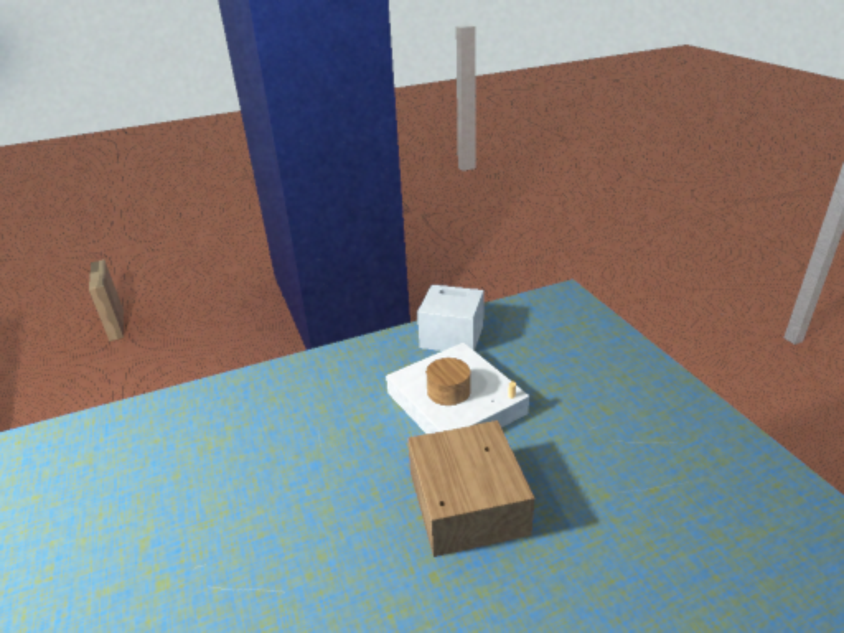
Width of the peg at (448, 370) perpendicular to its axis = 0.046 m
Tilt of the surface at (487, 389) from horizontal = 0 degrees
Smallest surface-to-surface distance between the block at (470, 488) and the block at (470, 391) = 0.013 m
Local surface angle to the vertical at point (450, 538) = 0 degrees
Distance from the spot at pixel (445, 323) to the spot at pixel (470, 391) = 0.108 m
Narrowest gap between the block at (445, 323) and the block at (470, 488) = 0.165 m
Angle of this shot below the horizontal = 34 degrees
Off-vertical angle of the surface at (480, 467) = 90 degrees
